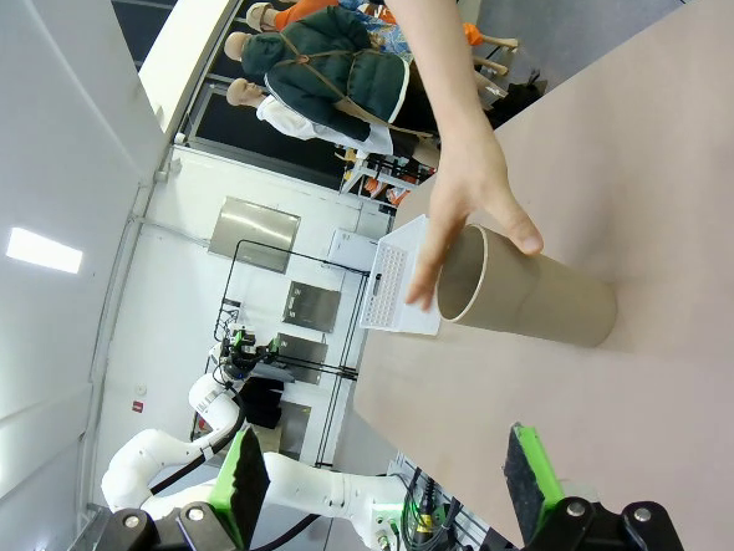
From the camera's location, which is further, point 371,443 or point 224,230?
point 224,230

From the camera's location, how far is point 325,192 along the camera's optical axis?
14.719ft

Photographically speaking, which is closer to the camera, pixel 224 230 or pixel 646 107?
pixel 646 107

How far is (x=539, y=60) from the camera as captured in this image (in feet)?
7.829

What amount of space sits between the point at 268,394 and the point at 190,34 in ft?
12.510

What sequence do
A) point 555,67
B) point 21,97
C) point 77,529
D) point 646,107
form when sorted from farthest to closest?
1. point 77,529
2. point 555,67
3. point 21,97
4. point 646,107

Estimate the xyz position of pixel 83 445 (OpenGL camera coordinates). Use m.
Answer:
(-2.711, -1.577, -3.505)

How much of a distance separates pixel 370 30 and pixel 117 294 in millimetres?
3203

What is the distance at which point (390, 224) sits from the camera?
4566 mm

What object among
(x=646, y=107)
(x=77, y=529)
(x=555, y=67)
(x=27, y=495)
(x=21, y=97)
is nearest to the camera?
(x=646, y=107)

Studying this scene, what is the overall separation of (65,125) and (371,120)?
1.833 m

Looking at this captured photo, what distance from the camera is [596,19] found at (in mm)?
1863

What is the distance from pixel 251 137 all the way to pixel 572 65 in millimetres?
3293

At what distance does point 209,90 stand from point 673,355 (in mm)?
4968

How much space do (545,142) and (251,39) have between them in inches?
68.16

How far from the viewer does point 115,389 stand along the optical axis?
3814mm

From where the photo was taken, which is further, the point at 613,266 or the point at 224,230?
the point at 224,230

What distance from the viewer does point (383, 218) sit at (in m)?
4.549

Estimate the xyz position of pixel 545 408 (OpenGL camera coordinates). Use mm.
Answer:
(190, -140, -443)

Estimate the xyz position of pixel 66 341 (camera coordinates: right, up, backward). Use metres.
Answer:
(-2.356, -0.482, -2.978)

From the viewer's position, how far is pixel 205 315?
4105 millimetres

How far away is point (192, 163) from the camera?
13.946 ft

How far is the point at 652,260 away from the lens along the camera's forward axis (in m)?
0.351
